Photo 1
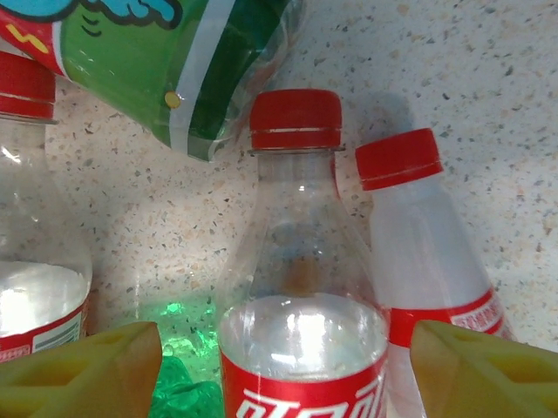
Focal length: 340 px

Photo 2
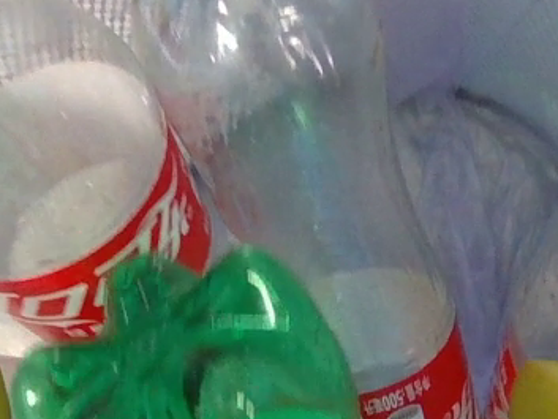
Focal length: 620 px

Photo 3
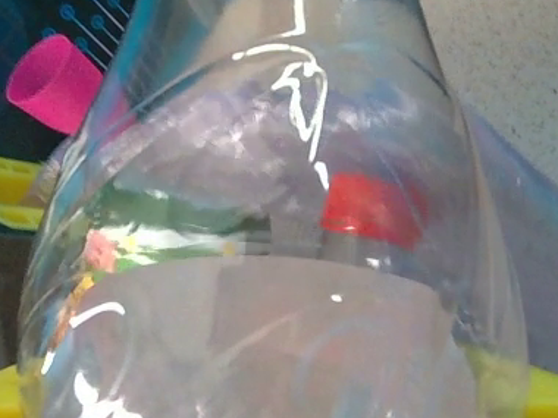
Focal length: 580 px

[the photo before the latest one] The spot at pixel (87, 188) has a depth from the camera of 120 mm.
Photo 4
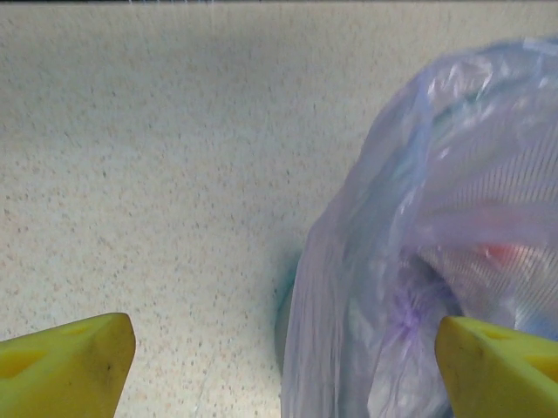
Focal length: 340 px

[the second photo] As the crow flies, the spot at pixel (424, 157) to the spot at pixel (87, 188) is 173 mm.
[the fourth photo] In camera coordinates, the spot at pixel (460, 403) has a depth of 81 mm.
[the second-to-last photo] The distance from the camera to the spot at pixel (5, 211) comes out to 202 mm.
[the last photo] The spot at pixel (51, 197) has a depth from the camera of 366 mm.
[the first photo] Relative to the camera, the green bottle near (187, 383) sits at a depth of 150 mm.
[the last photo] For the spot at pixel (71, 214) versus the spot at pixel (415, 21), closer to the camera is the spot at pixel (71, 214).
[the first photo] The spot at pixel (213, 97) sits 93 mm from the camera.
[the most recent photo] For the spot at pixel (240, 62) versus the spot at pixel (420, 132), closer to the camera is the spot at pixel (420, 132).
